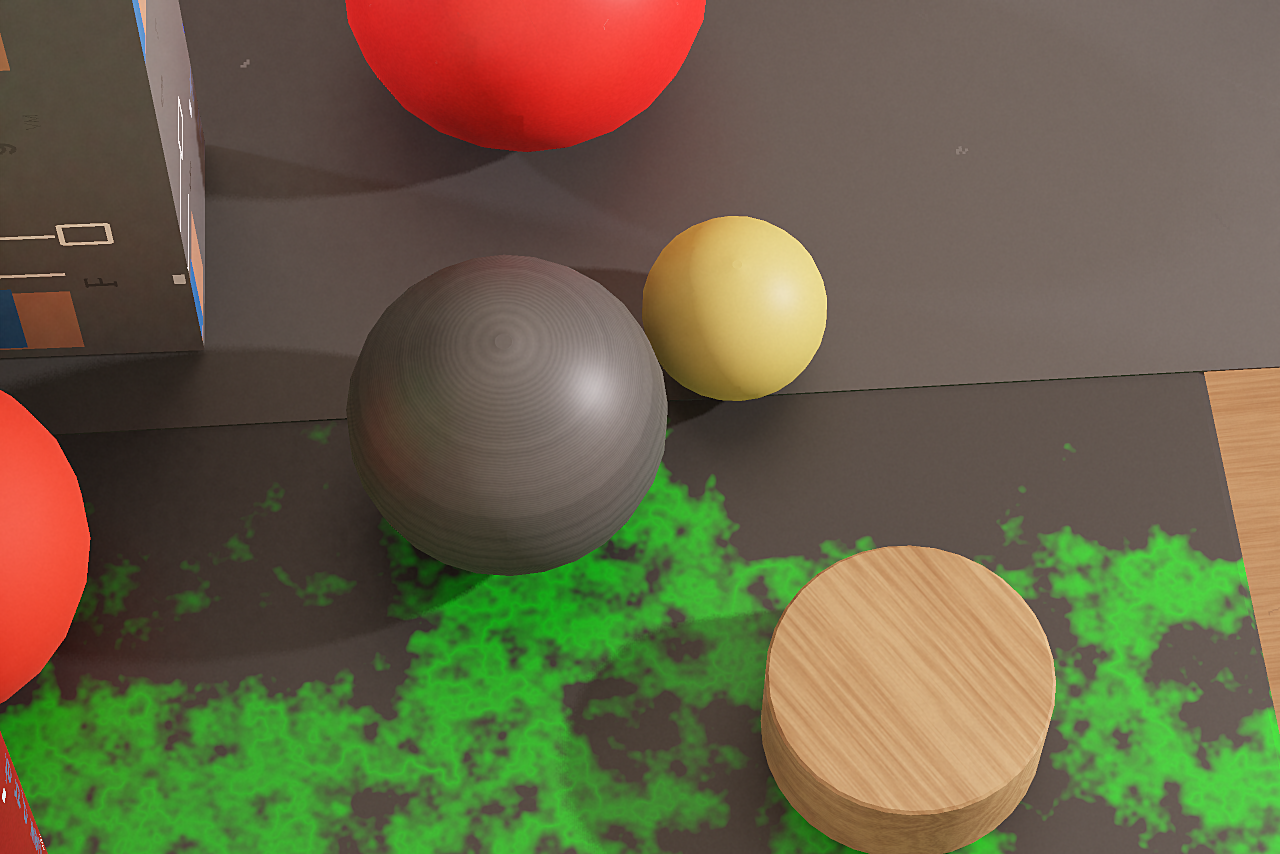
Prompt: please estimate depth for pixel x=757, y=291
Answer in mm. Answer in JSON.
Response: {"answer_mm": 804}

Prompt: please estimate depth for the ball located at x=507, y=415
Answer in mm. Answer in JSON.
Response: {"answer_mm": 764}

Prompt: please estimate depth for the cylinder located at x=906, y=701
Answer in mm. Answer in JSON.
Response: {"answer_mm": 777}

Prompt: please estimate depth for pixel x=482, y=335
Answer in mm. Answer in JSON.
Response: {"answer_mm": 768}

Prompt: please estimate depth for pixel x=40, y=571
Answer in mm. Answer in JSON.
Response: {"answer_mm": 762}

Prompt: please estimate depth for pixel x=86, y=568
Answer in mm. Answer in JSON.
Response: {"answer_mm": 784}

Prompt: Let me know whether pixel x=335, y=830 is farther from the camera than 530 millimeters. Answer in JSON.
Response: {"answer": true}

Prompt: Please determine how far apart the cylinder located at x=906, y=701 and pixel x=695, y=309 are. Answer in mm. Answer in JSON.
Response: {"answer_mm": 95}

